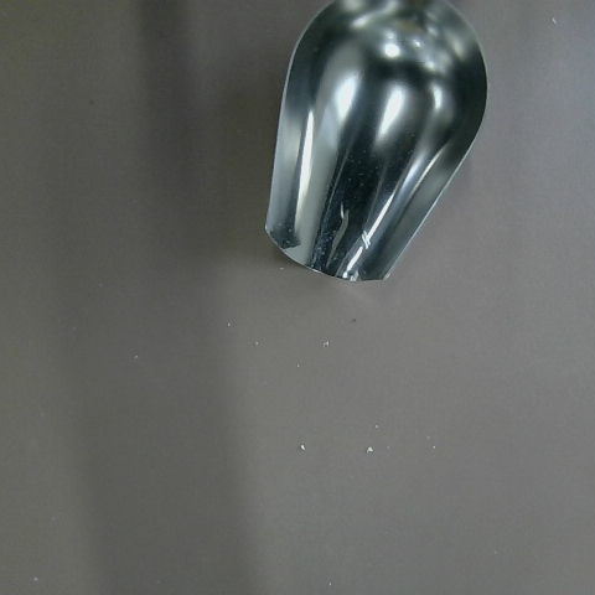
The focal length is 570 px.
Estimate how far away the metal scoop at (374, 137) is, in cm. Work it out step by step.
True size ≈ 9.6 cm
Endpoints: (278, 125), (470, 149)
Size in the image = √((470 - 278)² + (149 - 125)²) = 193 px
Distance from the camera = focal length · true size / size in the image = 570 · 9.6 / 193 = 28.4 cm
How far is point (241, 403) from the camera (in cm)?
32.6
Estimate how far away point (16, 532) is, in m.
0.324
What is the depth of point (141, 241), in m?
0.311
